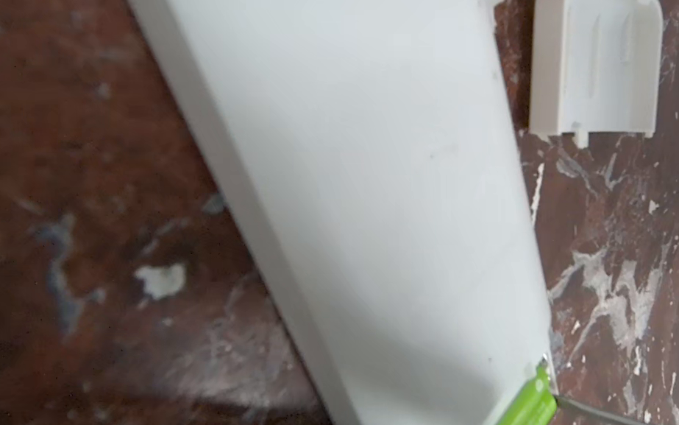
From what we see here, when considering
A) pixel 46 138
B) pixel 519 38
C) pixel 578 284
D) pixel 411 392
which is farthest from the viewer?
pixel 578 284

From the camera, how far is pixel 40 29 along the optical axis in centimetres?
6.6

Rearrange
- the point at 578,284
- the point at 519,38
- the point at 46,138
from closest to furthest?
the point at 46,138
the point at 519,38
the point at 578,284

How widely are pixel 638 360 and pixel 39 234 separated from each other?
0.196 metres

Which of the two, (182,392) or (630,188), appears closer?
(182,392)

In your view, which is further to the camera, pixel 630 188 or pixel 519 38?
pixel 630 188

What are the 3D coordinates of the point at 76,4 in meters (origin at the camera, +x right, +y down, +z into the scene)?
(-0.031, -0.024, 0.067)

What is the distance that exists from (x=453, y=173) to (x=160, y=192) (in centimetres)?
4.5

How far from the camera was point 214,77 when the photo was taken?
6.5cm

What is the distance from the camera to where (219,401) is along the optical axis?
0.279ft

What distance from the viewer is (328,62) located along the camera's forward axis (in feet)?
0.226

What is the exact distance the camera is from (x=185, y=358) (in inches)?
3.19

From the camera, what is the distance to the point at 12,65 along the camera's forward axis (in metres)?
0.065

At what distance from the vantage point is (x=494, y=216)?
0.299ft

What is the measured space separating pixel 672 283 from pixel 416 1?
0.186 meters

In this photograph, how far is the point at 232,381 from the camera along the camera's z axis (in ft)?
0.281

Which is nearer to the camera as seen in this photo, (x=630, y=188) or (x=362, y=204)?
(x=362, y=204)

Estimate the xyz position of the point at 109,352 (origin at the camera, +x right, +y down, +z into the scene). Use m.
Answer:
(-0.030, 0.017, 0.075)

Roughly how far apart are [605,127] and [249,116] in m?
0.107

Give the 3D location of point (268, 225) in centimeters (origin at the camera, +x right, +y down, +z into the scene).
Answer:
(-0.9, 0.2, 7.4)

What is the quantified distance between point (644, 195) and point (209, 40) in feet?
0.535

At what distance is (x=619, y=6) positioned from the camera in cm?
11.9
